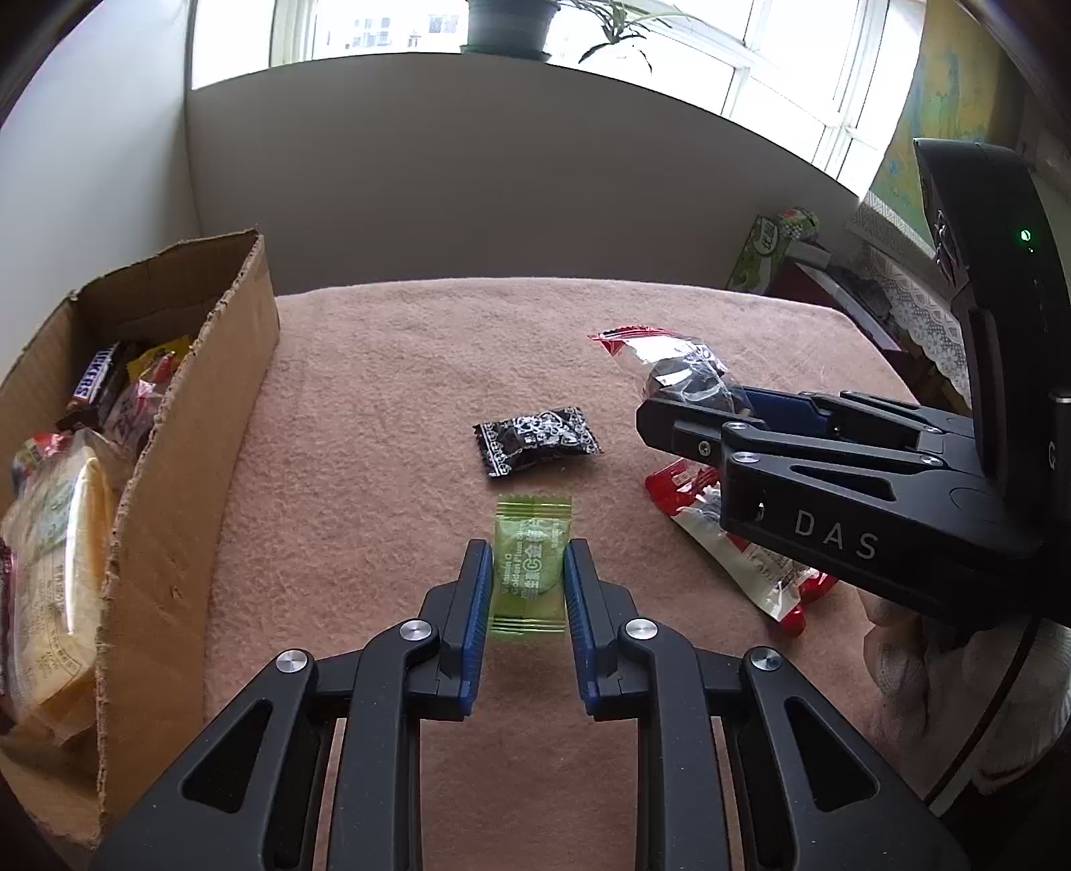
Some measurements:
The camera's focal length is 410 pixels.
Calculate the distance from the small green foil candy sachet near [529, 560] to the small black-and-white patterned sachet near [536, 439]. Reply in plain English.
distance from the small green foil candy sachet near [529, 560] to the small black-and-white patterned sachet near [536, 439] is roughly 2.4 inches
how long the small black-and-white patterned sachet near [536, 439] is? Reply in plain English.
The maximum extent of the small black-and-white patterned sachet near [536, 439] is roughly 2.0 inches.
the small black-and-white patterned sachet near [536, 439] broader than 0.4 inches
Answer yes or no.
Yes
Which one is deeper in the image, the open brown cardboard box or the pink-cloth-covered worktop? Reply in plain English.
Of the pink-cloth-covered worktop and the open brown cardboard box, the more distant from the viewpoint is the pink-cloth-covered worktop.
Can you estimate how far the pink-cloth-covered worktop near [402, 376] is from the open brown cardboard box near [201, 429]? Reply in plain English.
distance from the open brown cardboard box to the pink-cloth-covered worktop is roughly 4.1 inches
